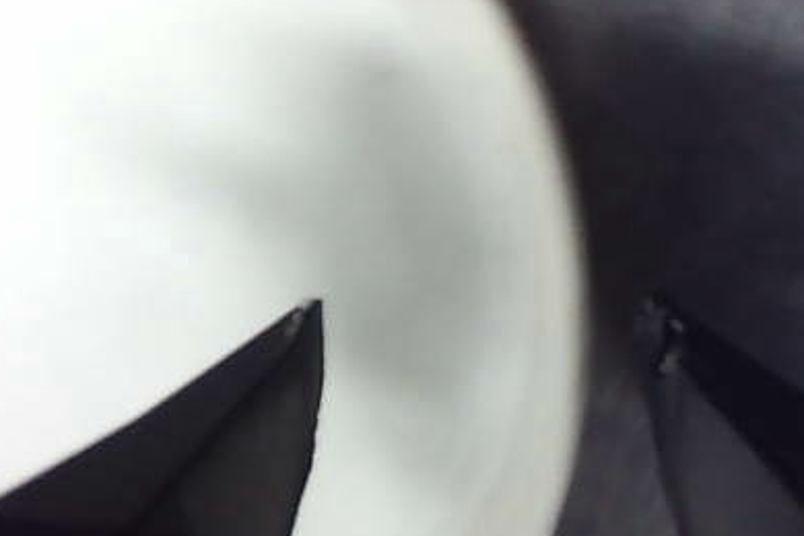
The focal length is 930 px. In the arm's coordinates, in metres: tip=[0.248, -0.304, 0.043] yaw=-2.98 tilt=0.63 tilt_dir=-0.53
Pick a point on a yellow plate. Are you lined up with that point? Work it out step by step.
Yellow plate: pixel (182, 99)
Going straight down, the gripper lands at: (568, 302)
Error right in the picture ≈ -0.085 m
Error up in the picture ≈ 0.037 m
Picture right, in the arm's axes = (cos(yaw), sin(yaw)) = (cos(-2.98), sin(-2.98)) = (-0.987, -0.161)
Picture up, in the arm's axes = (-sin(yaw), cos(yaw)) = (0.161, -0.987)
Move = error right × picture right + error up × picture up = -0.085 × (-0.987, -0.161) + 0.037 × (0.161, -0.987) = (0.090, -0.023) m
New position = tip + move = (0.248, -0.304) + (0.090, -0.023) = (0.338, -0.327) m
Length of the move = √(0.090² + (-0.023)²) = 0.093 m
Lined up (within 0.02 m)? 0.093 ≥ 0.02, so no
